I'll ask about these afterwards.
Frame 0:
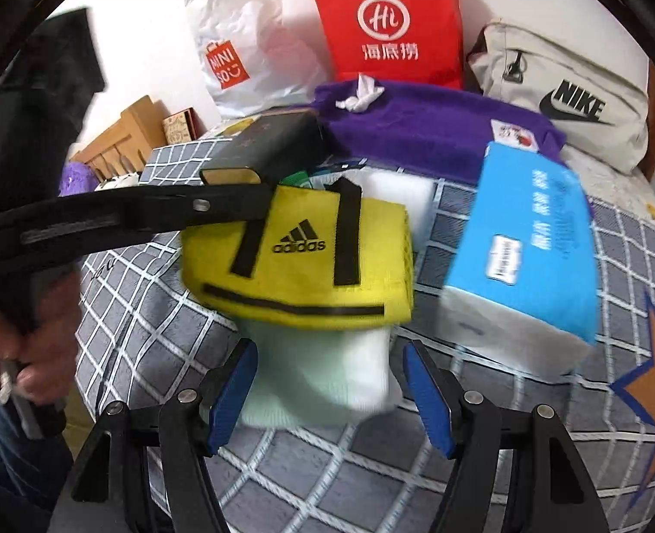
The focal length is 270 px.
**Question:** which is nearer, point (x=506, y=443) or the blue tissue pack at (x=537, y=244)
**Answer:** It's point (x=506, y=443).

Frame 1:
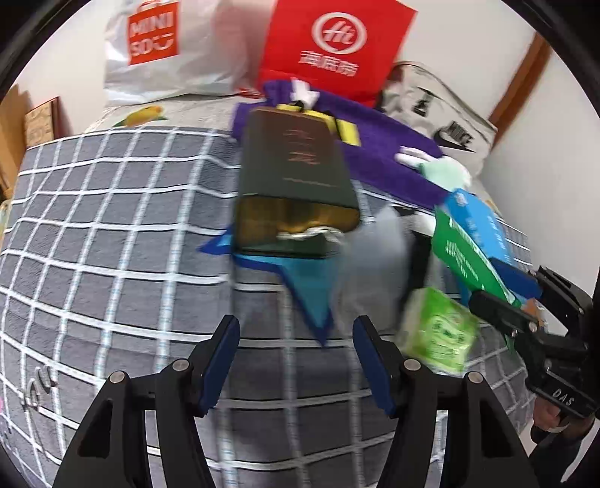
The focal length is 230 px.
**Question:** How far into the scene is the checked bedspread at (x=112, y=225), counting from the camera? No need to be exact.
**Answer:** Around 142 mm.

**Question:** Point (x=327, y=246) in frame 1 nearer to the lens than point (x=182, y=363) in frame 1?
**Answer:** No

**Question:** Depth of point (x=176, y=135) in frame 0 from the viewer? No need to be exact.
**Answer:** The depth is 743 mm.

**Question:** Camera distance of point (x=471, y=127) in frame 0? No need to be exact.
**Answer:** It's about 283 mm away.

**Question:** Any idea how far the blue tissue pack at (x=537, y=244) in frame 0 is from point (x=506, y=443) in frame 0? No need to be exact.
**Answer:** They're about 95 mm apart.

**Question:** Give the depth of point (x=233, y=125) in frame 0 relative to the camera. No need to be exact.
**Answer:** I'd say 454 mm.

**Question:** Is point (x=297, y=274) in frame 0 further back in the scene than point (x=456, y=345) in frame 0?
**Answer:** No

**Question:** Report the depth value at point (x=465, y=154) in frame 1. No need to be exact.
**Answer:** The depth is 381 mm.

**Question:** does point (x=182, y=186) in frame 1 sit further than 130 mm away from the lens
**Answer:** Yes

